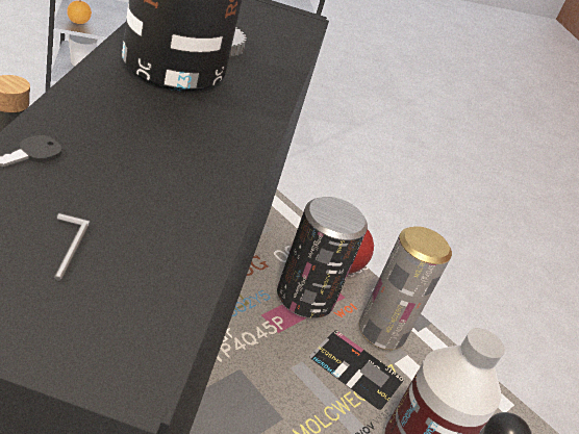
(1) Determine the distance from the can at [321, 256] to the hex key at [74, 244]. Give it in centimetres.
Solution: 35.8 centimeters
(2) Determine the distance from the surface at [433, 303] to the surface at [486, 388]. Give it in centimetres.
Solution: 127.7 centimeters
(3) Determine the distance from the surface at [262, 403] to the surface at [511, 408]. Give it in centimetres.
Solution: 26.4 centimeters
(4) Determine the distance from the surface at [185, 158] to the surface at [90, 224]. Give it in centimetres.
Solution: 9.5 centimeters
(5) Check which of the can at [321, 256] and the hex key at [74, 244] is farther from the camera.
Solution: the can
